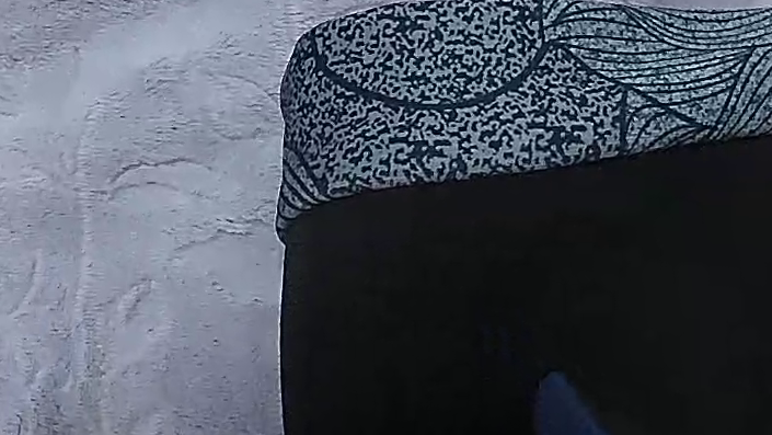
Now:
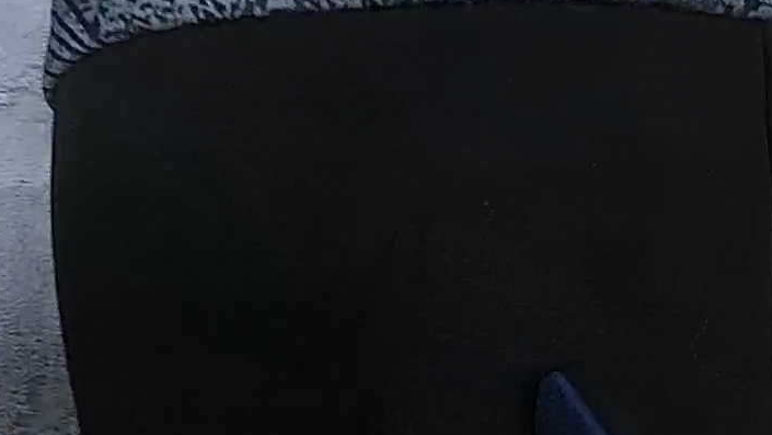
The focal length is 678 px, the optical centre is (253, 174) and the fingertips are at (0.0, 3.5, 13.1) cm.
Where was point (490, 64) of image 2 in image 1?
[665, 201]
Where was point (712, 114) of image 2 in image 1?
out of view
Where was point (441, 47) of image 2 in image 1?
[619, 195]
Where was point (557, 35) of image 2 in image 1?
[727, 168]
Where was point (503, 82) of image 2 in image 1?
[676, 218]
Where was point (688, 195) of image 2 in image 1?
out of view
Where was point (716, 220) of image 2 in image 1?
out of view
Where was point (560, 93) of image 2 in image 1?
[728, 224]
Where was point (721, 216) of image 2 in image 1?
out of view
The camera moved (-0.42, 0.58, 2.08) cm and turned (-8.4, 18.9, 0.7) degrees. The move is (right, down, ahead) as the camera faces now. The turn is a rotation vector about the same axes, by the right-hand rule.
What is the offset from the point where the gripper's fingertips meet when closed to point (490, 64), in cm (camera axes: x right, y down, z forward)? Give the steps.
In image 1: (665, 201)
Lens distortion: too large to triangulate
Depth by eye ≈ 13.6 cm
Right of the camera ≈ 5.0 cm
Down from the camera ≈ -2.3 cm
From the fingertips = (right, down, depth) - fingertips = (5.0, -2.3, 13.6) - (0.0, 3.5, 13.1) = (5.0, -5.8, 0.5) cm
If I closed now, would that point be between the fingertips? no
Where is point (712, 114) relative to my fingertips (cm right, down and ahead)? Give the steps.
In image 1: out of view, so can't triangulate
Depth by eye ≈ 14.5 cm
Right of the camera ≈ 11.8 cm
Down from the camera ≈ -1.6 cm
From the fingertips = (right, down, depth) - fingertips = (11.8, -1.6, 14.5) - (0.0, 3.5, 13.1) = (11.8, -5.1, 1.4) cm
If I closed now, would that point be between the fingertips? no
